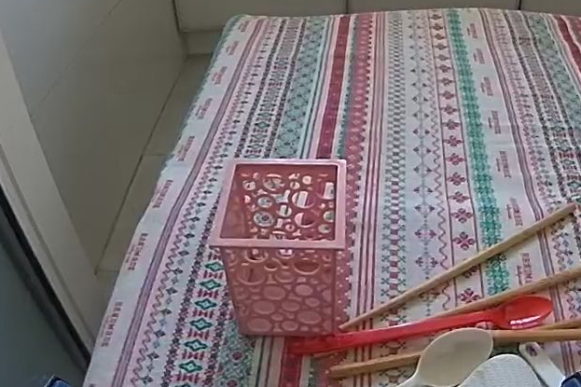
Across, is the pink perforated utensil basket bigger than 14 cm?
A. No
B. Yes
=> A.
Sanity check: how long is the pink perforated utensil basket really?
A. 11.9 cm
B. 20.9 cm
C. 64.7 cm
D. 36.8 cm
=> A.
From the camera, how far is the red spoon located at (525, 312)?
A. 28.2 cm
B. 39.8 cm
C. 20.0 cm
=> B.
